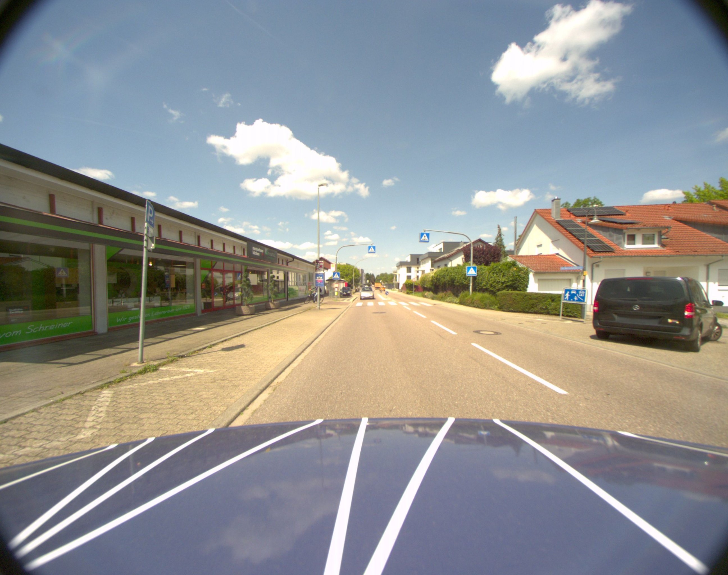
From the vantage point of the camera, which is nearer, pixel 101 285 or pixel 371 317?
pixel 101 285

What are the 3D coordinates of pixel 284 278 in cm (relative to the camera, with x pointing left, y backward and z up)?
(805, -2545, 113)

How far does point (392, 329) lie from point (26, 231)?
912cm

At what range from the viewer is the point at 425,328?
31.7 ft

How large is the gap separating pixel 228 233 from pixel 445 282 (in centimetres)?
2196

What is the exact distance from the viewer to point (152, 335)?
27.3 ft

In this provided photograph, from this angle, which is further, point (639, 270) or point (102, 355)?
point (639, 270)

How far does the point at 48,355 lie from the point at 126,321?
2863 mm

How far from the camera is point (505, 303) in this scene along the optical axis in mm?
15551

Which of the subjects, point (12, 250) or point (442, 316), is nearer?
point (12, 250)

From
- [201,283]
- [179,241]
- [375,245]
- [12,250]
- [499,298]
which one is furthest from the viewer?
[375,245]

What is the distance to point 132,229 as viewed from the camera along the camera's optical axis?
8842 millimetres

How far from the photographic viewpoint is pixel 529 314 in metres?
14.7

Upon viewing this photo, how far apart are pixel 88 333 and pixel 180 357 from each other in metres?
4.59

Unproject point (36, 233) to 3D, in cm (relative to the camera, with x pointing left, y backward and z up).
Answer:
(606, -470, 105)

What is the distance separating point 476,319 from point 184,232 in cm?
1428

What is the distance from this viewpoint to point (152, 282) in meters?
15.0

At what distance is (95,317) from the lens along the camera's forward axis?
7670 millimetres

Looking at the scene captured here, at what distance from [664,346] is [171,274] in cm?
2270

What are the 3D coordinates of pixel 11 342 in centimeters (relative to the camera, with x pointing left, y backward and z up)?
(817, -591, -120)

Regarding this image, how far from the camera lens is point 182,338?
7692 millimetres

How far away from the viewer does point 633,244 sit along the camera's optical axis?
16.2 metres

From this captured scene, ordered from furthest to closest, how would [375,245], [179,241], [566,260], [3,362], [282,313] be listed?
1. [375,245]
2. [566,260]
3. [282,313]
4. [179,241]
5. [3,362]
